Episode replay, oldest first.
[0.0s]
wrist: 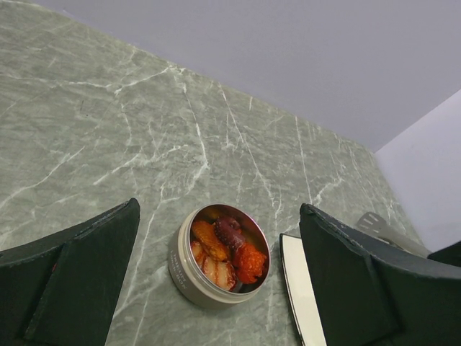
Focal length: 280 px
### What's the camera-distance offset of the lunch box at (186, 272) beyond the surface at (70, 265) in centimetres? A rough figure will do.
20

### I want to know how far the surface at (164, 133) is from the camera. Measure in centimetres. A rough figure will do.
45

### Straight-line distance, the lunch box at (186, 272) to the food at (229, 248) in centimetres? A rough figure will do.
6

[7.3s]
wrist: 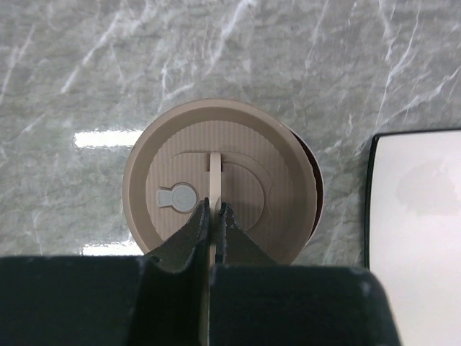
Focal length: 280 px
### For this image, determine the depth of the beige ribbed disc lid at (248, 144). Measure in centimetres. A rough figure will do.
17

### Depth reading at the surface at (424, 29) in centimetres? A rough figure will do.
25

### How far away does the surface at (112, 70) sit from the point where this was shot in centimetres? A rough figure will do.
23

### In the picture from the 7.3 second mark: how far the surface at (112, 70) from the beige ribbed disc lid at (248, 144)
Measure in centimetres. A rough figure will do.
14

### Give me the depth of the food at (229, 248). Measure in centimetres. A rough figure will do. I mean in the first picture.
32

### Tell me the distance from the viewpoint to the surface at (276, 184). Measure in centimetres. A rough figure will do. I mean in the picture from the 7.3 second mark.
17

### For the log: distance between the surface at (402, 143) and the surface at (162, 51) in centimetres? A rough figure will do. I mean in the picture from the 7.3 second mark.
21

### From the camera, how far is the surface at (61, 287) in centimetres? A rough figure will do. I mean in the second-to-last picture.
8

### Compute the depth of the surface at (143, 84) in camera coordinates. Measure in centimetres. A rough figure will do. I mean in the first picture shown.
49

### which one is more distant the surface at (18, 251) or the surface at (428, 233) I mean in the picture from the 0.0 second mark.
surface at (428, 233)

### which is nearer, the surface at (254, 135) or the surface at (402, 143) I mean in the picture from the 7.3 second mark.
surface at (254, 135)

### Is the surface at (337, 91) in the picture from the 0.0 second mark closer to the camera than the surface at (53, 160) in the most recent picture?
nope

